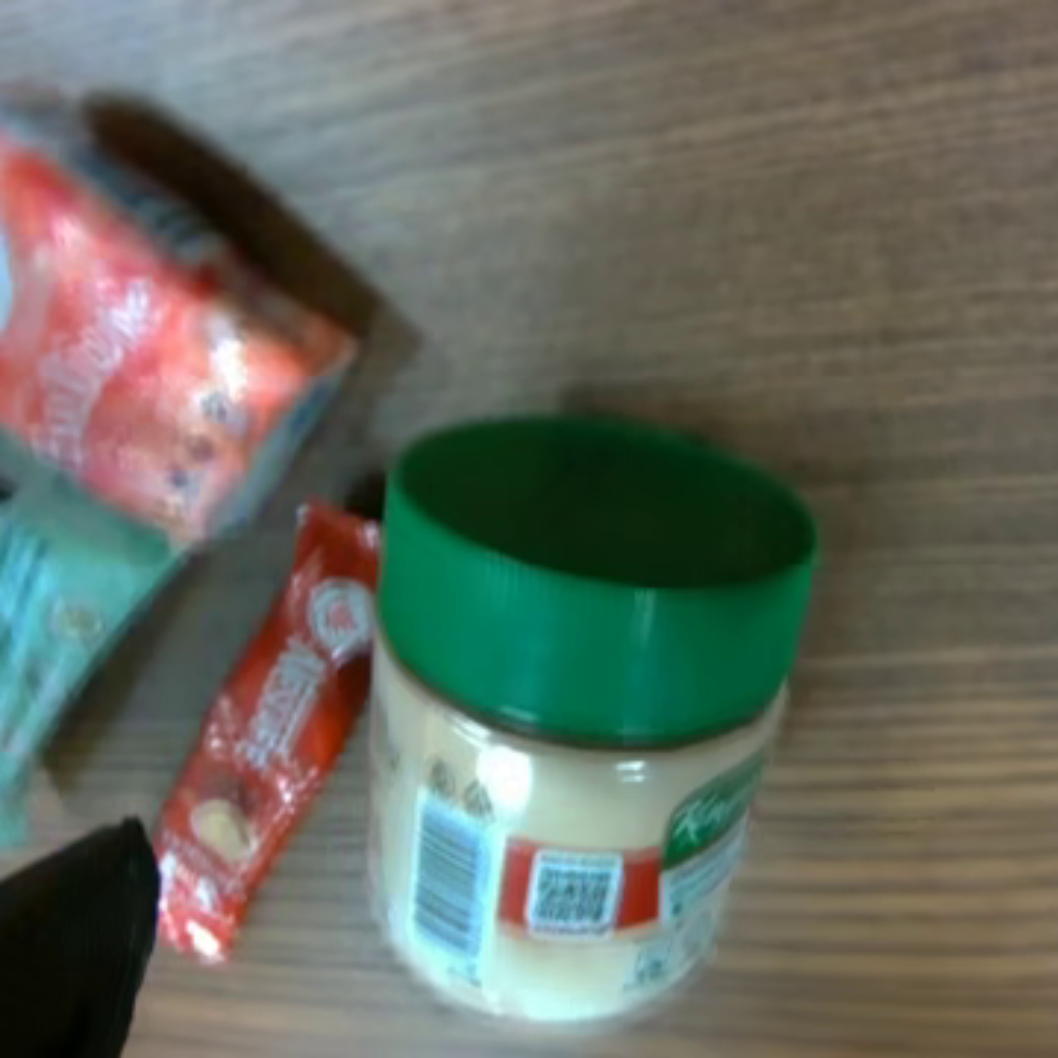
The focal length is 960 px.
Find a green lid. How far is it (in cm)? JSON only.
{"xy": [601, 553], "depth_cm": 12.5}
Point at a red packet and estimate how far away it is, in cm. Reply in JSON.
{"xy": [292, 695], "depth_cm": 20.3}
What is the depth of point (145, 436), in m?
0.170
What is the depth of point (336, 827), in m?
0.235
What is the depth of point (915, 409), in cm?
16.4
